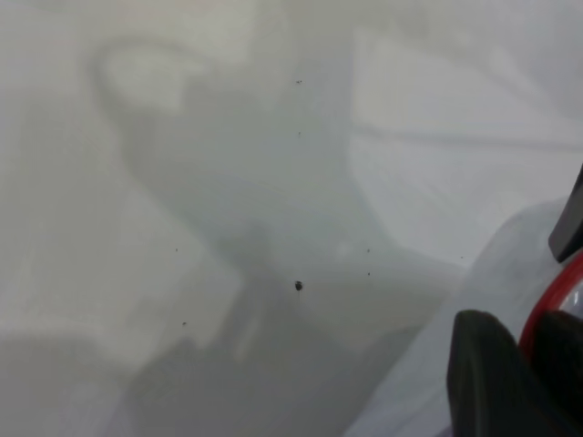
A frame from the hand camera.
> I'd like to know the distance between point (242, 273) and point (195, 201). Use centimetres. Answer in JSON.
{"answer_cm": 4.3}
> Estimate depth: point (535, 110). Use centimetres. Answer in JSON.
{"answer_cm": 40.9}
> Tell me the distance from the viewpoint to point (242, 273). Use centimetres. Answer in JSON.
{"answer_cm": 27.8}
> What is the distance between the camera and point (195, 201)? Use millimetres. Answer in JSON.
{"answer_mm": 277}
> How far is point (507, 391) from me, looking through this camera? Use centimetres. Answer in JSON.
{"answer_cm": 9.3}
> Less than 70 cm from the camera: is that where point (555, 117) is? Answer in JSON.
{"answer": true}
